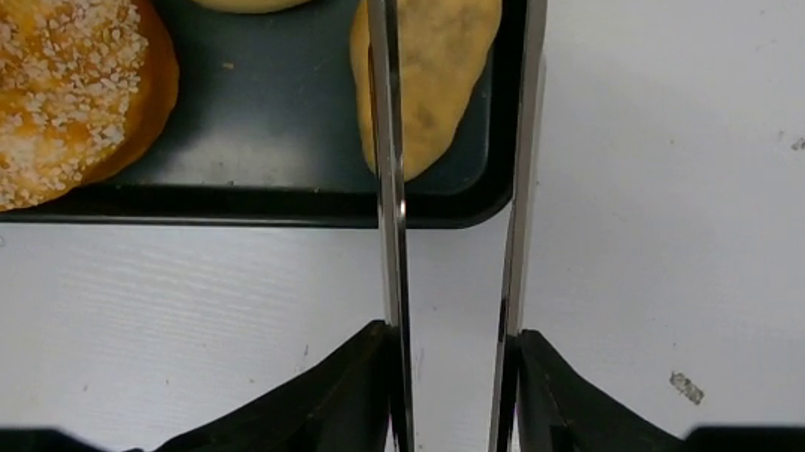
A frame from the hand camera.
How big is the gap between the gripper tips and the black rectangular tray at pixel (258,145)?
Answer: 19.2 cm
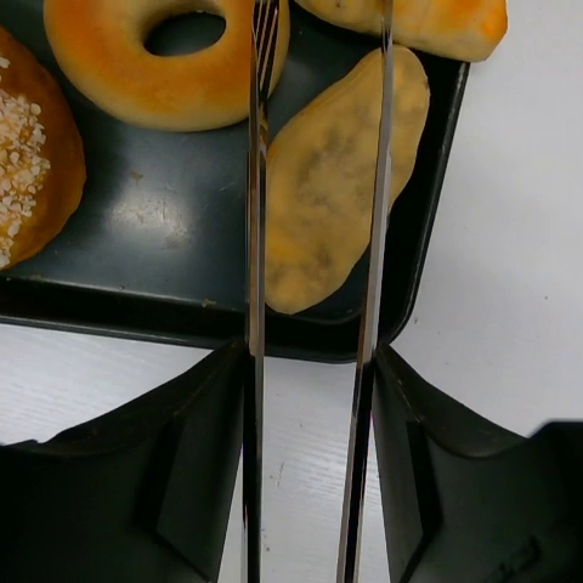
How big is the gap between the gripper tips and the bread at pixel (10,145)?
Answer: 11.6 cm
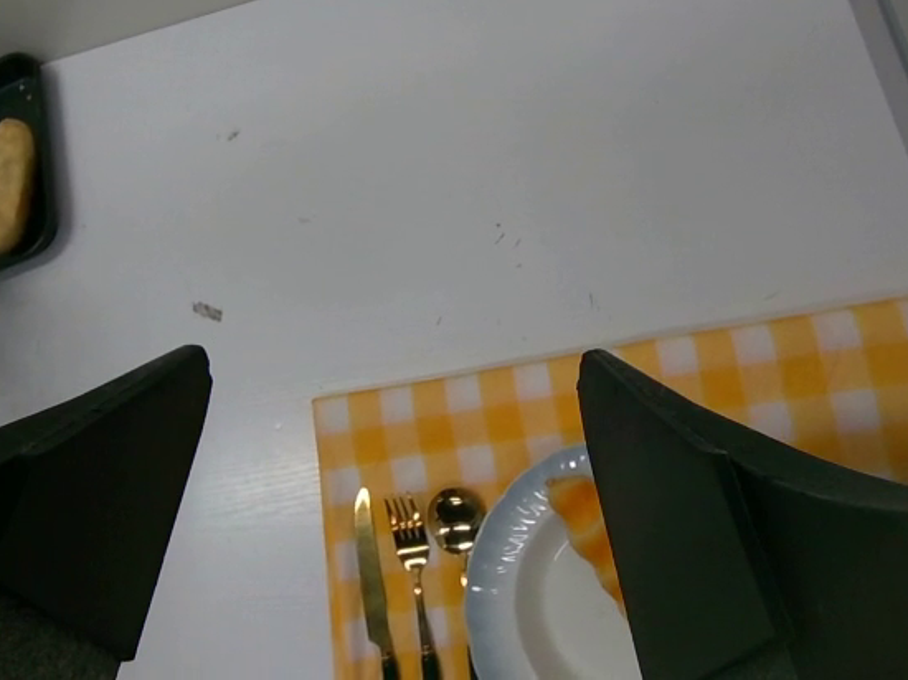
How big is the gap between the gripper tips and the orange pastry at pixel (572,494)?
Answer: 29.1 cm
